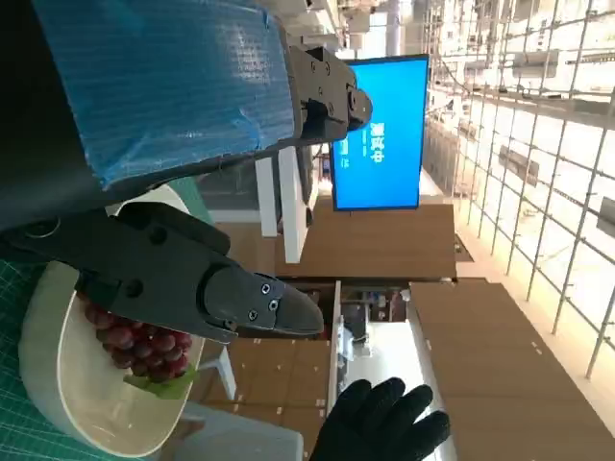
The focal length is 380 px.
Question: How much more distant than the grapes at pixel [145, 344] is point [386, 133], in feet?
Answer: 3.1ft

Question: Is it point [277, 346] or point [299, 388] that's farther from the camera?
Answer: Point [277, 346]

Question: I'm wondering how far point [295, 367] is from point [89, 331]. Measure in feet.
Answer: 7.2ft

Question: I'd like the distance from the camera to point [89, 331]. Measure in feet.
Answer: 1.1ft

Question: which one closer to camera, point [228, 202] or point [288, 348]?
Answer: Point [228, 202]

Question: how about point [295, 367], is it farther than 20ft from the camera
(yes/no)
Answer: No

